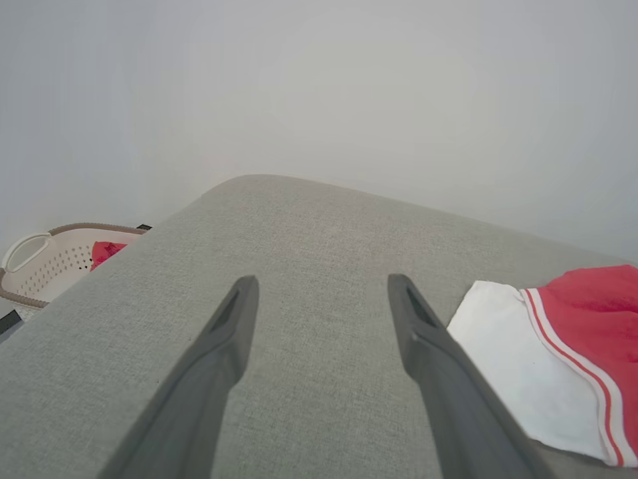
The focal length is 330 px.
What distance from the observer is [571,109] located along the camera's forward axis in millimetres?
537

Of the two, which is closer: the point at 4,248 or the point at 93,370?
the point at 93,370

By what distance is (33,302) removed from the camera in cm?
52.6

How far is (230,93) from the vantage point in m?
0.683

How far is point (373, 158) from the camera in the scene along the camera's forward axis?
670 millimetres

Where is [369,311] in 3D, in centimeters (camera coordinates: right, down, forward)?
(4.4, 6.2, 28.0)

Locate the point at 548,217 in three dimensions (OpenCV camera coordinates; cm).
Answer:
(46.1, -4.5, 63.4)

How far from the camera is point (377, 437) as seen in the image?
199 mm

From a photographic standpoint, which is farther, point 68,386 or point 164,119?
point 164,119

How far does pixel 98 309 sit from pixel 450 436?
0.294 metres

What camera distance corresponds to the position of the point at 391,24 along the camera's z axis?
0.550 meters

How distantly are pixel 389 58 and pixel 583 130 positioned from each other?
0.363 metres

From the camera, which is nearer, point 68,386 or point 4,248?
point 68,386

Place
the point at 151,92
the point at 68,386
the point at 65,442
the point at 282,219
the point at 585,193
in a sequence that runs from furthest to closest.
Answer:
the point at 151,92 → the point at 585,193 → the point at 282,219 → the point at 68,386 → the point at 65,442

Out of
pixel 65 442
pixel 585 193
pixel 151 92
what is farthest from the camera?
pixel 151 92

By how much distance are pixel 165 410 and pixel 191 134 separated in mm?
787

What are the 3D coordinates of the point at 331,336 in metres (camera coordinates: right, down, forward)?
(0.010, 0.077, 0.255)

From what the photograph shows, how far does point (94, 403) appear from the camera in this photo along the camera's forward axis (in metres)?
0.204

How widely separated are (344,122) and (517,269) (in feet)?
1.409

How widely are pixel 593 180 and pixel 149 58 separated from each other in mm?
909

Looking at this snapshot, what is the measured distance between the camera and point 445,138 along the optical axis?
24.19 inches

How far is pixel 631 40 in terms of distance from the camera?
1.545ft

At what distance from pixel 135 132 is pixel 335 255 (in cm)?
68.8
